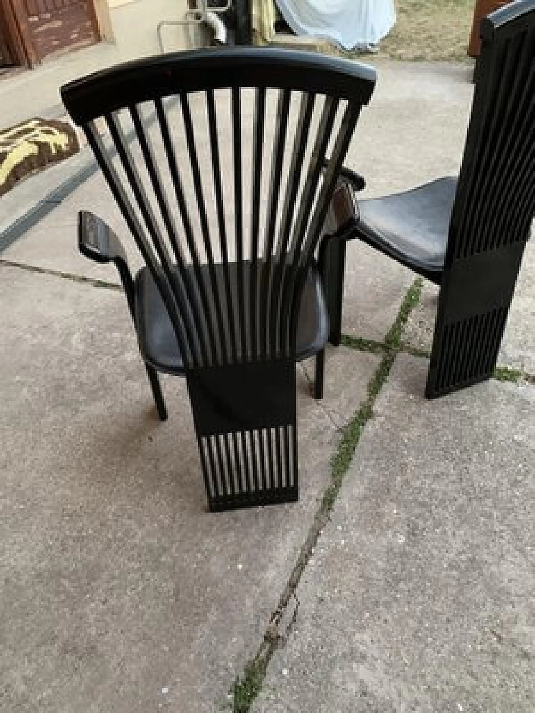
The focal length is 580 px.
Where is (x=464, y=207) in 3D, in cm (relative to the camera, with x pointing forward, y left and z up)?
(139, -47, 36)

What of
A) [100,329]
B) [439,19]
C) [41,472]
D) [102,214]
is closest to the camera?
[41,472]

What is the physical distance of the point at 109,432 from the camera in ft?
5.91

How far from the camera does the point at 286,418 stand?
4.60ft

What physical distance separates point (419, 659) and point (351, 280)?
149 centimetres

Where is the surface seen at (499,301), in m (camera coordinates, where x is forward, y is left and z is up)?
(1.71, -0.69, 0.16)

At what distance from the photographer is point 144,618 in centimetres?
135

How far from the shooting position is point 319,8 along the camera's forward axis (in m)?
5.02

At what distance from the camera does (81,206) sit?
2986 millimetres

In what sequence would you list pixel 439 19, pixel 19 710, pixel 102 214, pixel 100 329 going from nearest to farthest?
pixel 19 710
pixel 100 329
pixel 102 214
pixel 439 19

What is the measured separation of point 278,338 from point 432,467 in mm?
705

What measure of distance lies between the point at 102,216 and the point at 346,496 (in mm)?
1988

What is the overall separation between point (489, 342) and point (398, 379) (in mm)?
309

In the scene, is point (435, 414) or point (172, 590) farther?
point (435, 414)

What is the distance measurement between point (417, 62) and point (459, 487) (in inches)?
168

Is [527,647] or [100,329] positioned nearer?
[527,647]

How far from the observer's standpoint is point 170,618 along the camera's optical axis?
1.35 metres

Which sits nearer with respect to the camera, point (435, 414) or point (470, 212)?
point (470, 212)

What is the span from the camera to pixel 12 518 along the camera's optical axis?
1.57m

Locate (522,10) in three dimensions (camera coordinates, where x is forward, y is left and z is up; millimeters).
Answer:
(1082, -478, 648)

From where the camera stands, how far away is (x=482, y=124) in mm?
1228

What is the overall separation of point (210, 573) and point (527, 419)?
1.05m

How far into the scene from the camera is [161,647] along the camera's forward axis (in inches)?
51.3
